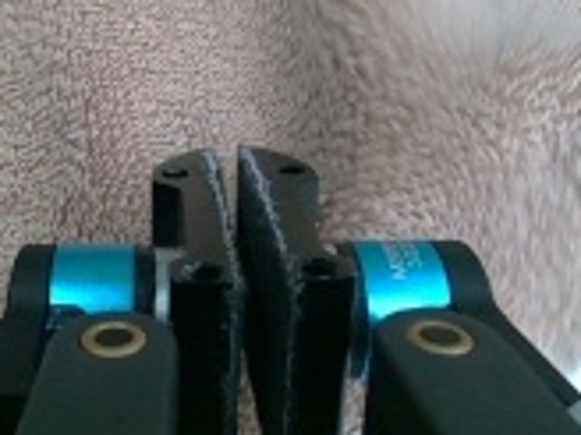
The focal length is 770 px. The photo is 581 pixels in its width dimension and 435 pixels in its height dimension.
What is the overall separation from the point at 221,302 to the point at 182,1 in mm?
99

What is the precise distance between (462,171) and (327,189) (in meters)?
0.03

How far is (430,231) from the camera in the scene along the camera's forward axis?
0.15 metres

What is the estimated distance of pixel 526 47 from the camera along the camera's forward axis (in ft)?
0.55

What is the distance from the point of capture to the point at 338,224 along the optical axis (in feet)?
0.48

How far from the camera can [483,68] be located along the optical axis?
0.536 feet

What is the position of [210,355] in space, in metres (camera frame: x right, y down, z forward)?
(-0.009, 0.015, 0.082)

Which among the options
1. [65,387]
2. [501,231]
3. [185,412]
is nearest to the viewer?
[65,387]

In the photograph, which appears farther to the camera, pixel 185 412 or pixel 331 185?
pixel 331 185

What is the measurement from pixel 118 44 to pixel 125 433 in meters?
0.11

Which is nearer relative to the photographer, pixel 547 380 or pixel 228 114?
pixel 547 380

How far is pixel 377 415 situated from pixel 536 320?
78mm

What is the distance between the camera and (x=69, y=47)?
6.08 inches

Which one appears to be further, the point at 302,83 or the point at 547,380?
the point at 302,83

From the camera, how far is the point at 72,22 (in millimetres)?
156

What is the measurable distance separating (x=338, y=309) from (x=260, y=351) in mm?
16

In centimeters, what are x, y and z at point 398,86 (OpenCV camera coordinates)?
(2.0, -2.6, 15.5)

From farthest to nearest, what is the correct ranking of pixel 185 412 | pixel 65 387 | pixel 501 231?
pixel 501 231
pixel 185 412
pixel 65 387

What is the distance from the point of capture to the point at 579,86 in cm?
16.4

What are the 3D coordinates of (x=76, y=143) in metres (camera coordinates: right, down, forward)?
(-0.043, -0.015, 0.148)

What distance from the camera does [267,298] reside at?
91mm

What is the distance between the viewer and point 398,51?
16.0 centimetres

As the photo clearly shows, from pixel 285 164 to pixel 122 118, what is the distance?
0.06 metres
